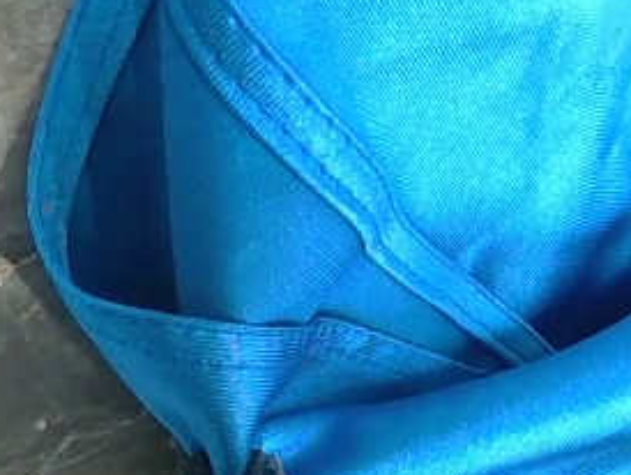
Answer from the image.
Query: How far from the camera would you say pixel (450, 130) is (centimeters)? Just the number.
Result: 16.3
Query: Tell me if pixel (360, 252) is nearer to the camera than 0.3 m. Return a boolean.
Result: True
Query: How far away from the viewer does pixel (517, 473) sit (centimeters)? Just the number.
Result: 17.8
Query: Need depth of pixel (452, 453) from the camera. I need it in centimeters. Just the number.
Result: 16.4
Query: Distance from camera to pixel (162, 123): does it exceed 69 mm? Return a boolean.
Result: True
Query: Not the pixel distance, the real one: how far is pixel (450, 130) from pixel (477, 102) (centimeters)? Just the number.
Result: 0.7
